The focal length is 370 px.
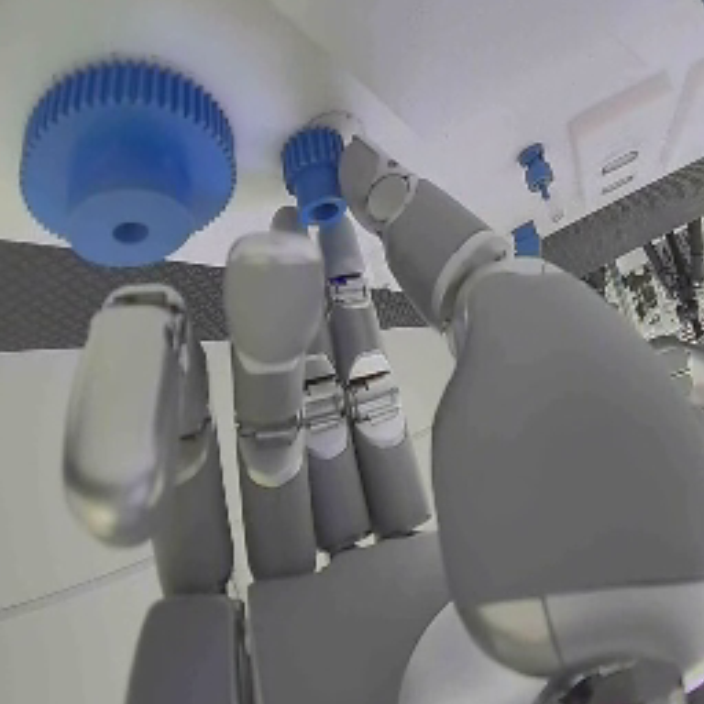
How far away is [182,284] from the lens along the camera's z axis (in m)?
0.194

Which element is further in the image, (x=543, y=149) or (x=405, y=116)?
(x=543, y=149)

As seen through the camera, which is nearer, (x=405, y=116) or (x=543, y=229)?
(x=405, y=116)

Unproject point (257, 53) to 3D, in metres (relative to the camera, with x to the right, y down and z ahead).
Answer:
(-0.027, -0.059, 0.081)

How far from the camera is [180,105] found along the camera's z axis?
0.079 meters

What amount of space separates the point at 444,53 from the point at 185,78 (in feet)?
0.236

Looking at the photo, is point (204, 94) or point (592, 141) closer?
point (204, 94)

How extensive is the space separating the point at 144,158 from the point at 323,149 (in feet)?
0.177

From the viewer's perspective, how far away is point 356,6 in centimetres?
7.3

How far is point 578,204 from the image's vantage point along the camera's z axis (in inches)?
9.18

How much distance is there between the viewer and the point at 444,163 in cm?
15.0

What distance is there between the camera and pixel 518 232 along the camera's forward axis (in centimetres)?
24.8

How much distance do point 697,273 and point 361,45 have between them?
2.788ft

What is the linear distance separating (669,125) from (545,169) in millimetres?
87

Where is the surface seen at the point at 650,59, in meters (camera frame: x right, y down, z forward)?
(0.116, -0.096, 0.096)

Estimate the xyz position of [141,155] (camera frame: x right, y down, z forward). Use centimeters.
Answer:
(-5.4, -3.7, 8.1)

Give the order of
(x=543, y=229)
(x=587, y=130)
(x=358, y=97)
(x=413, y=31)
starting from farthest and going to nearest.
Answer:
(x=543, y=229), (x=587, y=130), (x=358, y=97), (x=413, y=31)

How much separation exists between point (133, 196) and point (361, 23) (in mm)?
65

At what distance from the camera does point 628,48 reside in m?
0.092

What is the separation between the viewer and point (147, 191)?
82mm

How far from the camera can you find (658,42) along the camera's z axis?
0.286 ft

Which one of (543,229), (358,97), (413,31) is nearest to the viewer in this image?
(413,31)

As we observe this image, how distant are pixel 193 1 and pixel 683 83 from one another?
202 millimetres
